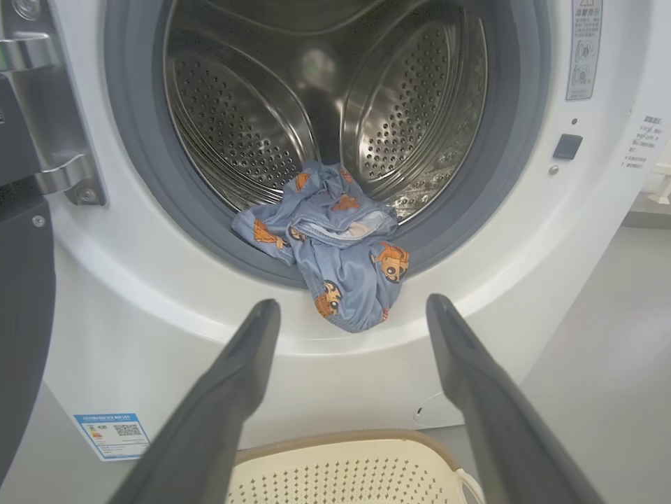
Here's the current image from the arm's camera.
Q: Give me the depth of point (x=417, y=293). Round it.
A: 38 cm.
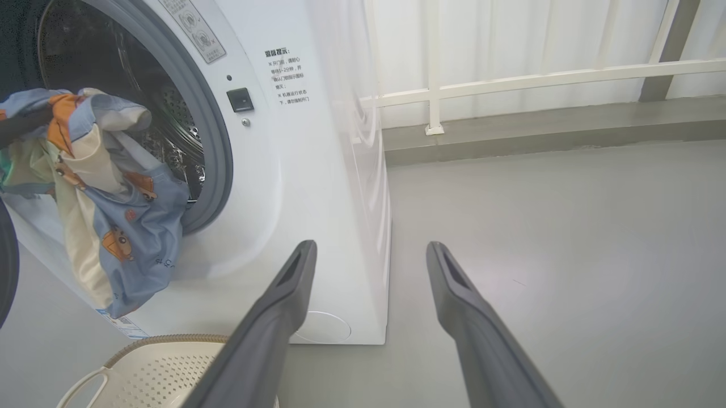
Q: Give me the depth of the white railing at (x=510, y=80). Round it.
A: 105 cm.
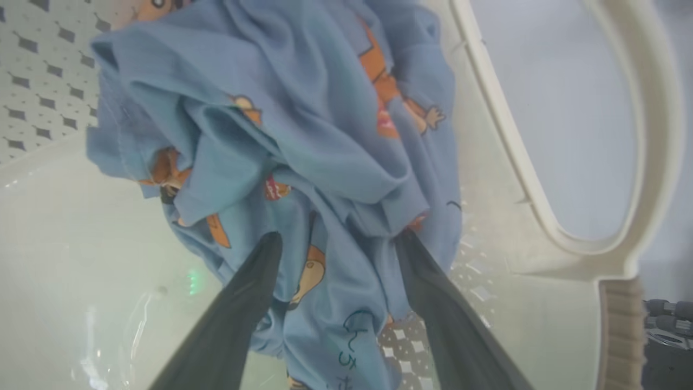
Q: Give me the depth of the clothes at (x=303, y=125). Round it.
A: 7 cm.
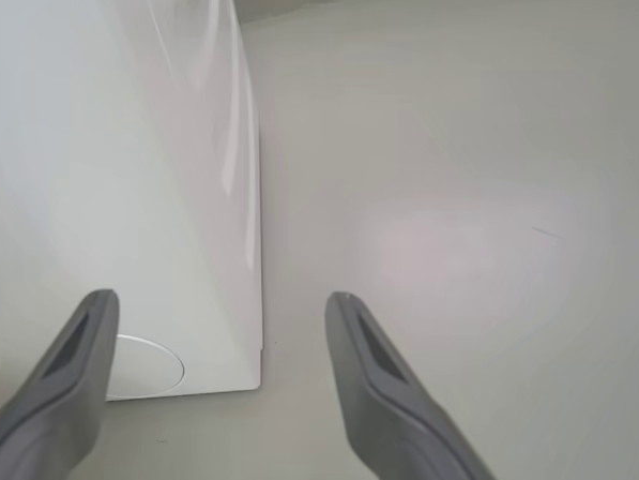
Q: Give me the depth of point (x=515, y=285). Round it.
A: 52 cm.
